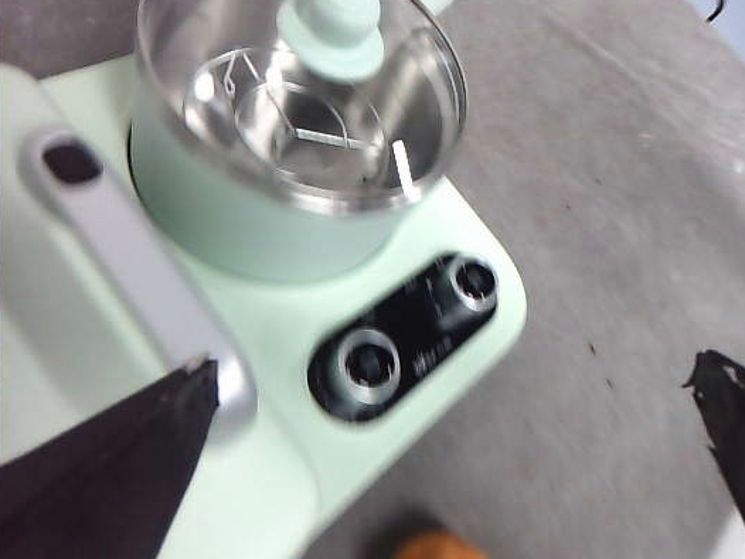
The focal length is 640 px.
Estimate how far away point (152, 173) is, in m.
0.30
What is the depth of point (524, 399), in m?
0.44
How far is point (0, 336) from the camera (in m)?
0.24
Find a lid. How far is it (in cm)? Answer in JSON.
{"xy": [230, 43], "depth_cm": 32.6}
